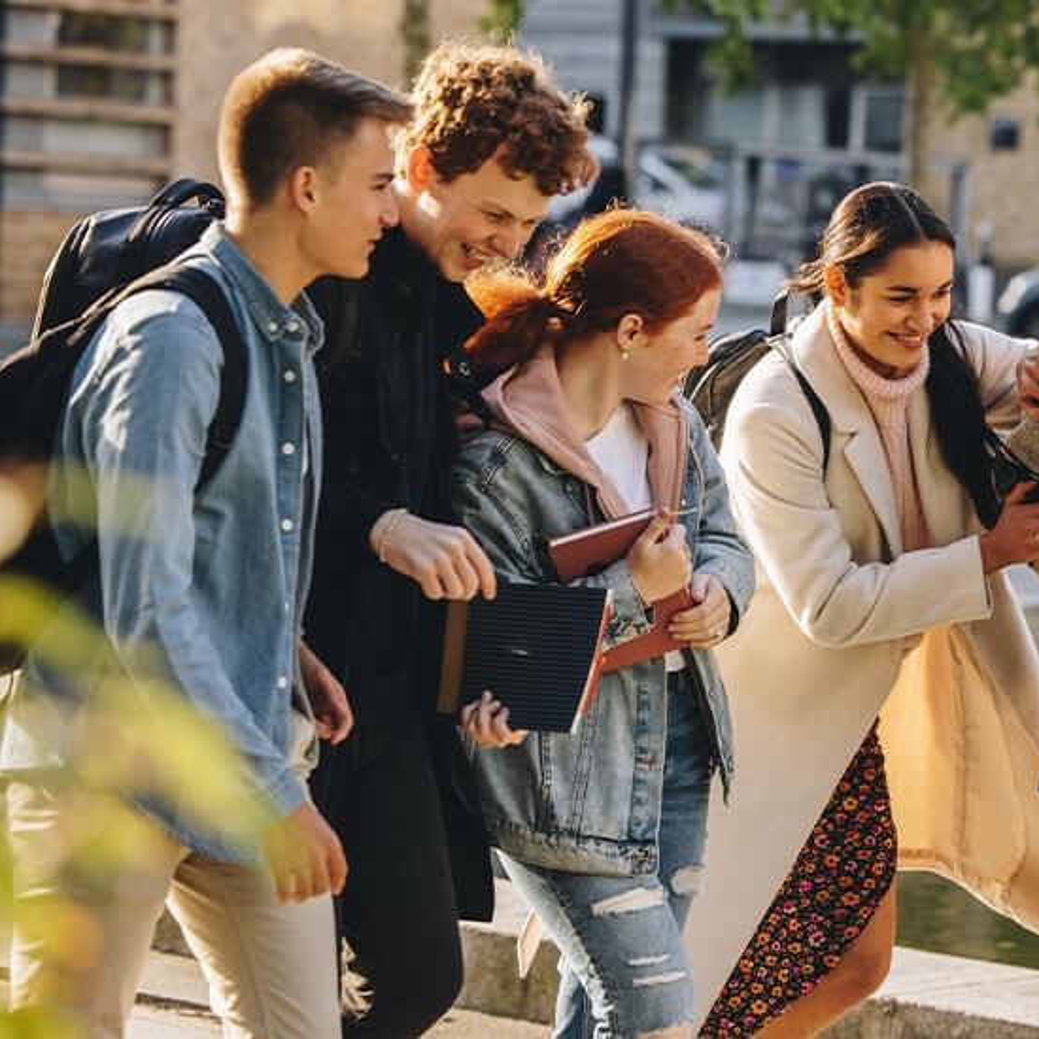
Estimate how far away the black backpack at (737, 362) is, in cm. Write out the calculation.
Endpoints: (785, 290), (822, 469)
True span ≈ 31.6 cm
Apparent span = sqrt((822 - 785)^2 + (469 - 290)^2) = 183 px
Focal length ≈ 2720 px
Depth = focal length * true span / apparent span = 2720 * 31.6 / 183 = 469.7 cm
